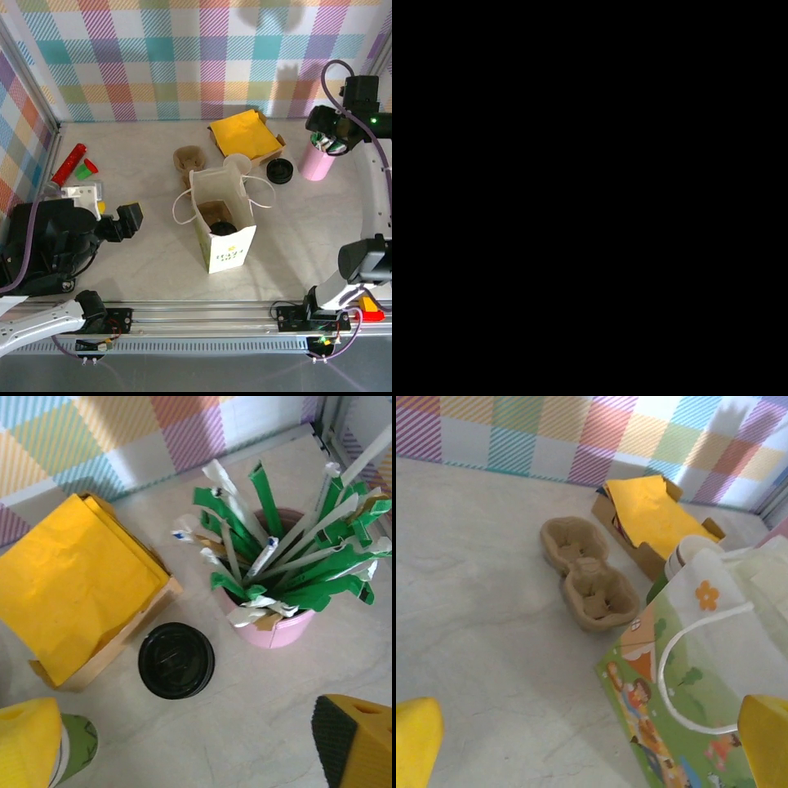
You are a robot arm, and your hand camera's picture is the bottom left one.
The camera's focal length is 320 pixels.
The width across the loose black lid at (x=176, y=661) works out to 9.3 cm.
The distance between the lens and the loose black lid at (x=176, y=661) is 39.5 cm.
